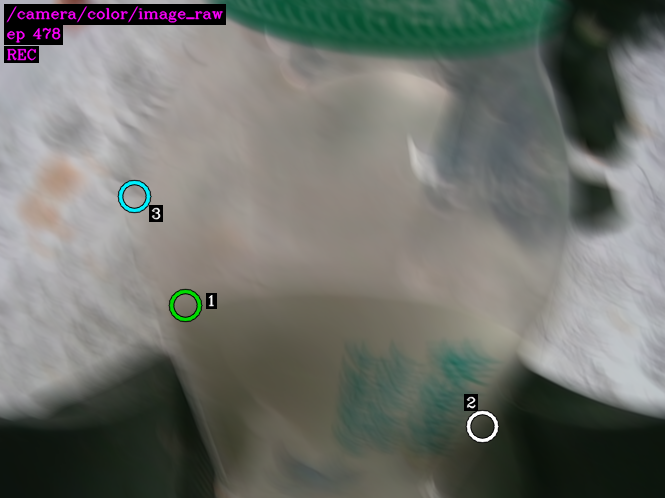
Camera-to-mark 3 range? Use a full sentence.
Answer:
From the look of it, mark 3 is 46.3 cm from the camera.
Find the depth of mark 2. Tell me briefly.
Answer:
Mark 2 appears at a camera distance of 8.6 cm.
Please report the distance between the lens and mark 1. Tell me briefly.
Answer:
The picture puts mark 1 at a depth of 6.8 cm.
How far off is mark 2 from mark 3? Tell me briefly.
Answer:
Going straight from mark 3 to mark 2 covers 44.6 cm.
